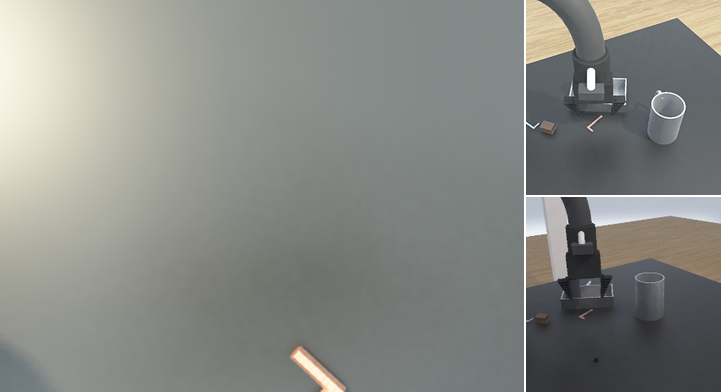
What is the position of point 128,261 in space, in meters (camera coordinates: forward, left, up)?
(0.194, 0.044, -0.022)

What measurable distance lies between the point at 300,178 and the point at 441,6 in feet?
0.242

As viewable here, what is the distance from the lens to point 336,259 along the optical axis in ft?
0.637

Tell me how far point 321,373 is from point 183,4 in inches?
5.09

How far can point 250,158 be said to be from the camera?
0.194 metres

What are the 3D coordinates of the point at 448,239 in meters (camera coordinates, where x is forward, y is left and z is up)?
(0.194, -0.062, -0.014)

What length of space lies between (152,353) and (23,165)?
75mm

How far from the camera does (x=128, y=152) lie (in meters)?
0.194

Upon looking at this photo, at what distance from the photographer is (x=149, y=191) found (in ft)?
0.637

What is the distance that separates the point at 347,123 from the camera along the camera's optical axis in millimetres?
195

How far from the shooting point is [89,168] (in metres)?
0.194

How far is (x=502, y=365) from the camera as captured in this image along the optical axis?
194 millimetres

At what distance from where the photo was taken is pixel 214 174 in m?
0.194

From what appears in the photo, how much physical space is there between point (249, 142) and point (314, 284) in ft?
0.171

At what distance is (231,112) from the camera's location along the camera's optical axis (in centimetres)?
19.5

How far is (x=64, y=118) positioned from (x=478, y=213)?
0.460 feet

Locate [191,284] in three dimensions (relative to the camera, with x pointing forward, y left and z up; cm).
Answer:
(19.4, 2.3, -2.9)
